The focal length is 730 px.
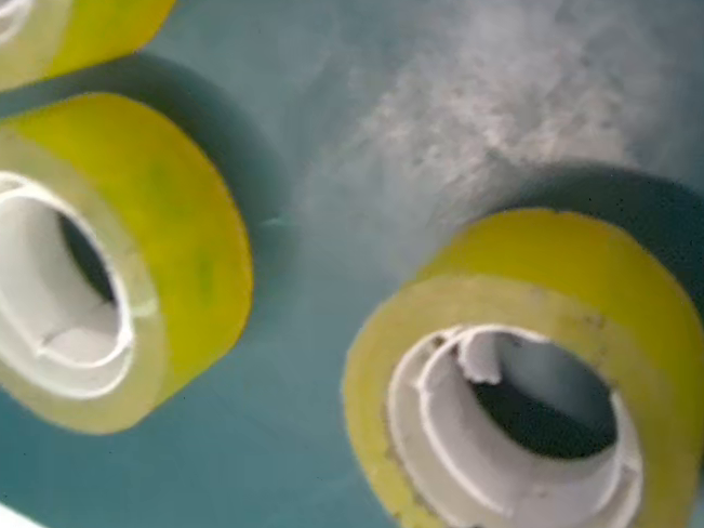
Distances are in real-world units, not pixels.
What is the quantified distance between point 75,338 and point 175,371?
0.072ft

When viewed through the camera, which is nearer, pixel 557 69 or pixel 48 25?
pixel 557 69

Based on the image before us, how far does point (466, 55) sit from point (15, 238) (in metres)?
0.08

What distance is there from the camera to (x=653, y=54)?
8.2 centimetres

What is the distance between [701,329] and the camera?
0.09 metres

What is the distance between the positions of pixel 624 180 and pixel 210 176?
66 mm

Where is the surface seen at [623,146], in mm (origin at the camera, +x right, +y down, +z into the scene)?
(35, -14, 89)

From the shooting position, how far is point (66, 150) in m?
0.12

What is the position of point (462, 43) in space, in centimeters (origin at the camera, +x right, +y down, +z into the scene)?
(1.5, -2.8, 9.6)

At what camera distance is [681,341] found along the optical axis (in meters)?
0.09

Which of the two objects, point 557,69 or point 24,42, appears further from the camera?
point 24,42

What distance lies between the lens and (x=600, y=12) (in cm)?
8.4

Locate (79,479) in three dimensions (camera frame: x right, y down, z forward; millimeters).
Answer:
(-53, 41, 185)

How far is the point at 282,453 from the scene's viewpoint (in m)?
0.15

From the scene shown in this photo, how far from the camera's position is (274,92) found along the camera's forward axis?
0.383ft

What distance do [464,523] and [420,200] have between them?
0.139 ft

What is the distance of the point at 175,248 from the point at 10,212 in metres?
0.03

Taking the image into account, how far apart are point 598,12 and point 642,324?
3.6 centimetres

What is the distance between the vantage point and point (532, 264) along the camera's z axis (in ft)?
0.28

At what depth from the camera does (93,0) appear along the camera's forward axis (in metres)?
0.11
